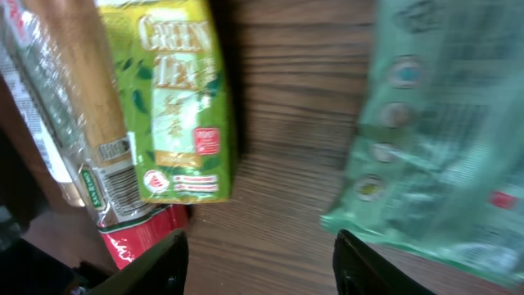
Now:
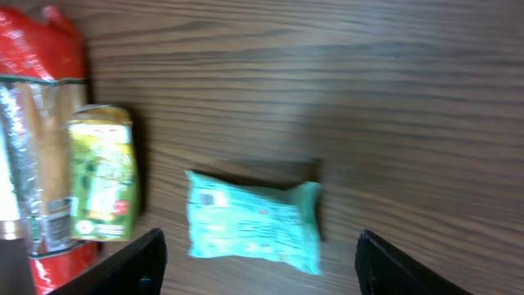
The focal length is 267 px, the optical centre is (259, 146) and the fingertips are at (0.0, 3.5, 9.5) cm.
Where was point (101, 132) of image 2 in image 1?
out of view
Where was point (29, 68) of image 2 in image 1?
out of view
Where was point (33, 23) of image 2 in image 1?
out of view
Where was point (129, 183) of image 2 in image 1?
[214, 90]
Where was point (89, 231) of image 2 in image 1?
[164, 188]
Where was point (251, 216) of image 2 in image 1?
out of view
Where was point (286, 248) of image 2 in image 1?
out of view
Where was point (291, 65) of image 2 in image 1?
out of view
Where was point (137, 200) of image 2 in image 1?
[232, 127]
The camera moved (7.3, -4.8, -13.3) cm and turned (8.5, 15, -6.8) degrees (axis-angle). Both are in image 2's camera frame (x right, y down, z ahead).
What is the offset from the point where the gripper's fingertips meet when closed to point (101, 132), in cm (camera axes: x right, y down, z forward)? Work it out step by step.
Same point in image 1: out of view, so can't triangulate
Estimated depth ≈ 24.0 cm
Right of the camera = (x - centre x) * depth / focal length = (101 - 259) * 24.0 / 267 = -14.2 cm
Down from the camera = (y - centre y) * depth / focal length = (132 - 146) * 24.0 / 267 = -1.3 cm
Offset = (right, down, depth) - fingertips = (-14.2, -1.3, 24.0) - (0.0, 3.5, 9.5) = (-14.2, -4.8, 14.5) cm
Between the fingers? no
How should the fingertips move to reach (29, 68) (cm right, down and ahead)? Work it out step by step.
Same point in image 1: out of view, so can't triangulate
Estimated depth ≈ 22.6 cm
Right of the camera ≈ -19.8 cm
Down from the camera ≈ -6.7 cm
Offset = (right, down, depth) - fingertips = (-19.8, -6.7, 22.6) - (0.0, 3.5, 9.5) = (-19.8, -10.2, 13.1) cm
Between the fingers? no
